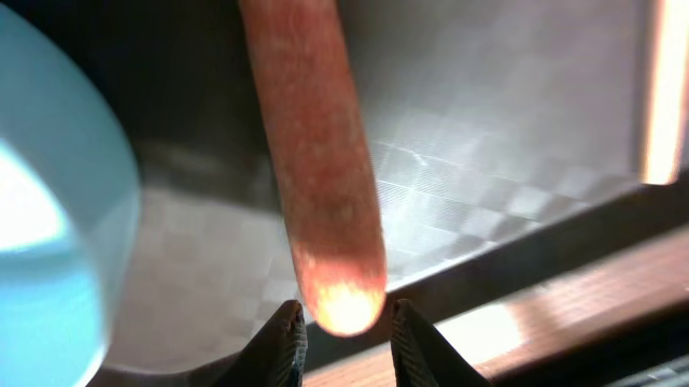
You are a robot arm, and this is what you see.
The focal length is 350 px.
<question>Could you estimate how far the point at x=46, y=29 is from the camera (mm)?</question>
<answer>83 millimeters</answer>
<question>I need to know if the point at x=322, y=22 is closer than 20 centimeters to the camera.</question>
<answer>Yep</answer>
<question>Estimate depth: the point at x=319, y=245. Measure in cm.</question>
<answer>9.3 centimeters</answer>
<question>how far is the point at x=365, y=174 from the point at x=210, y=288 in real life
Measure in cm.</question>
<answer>7.8 centimeters</answer>
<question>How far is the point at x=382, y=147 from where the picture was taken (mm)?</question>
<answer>107 millimeters</answer>
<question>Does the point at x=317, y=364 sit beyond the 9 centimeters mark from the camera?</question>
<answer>Yep</answer>
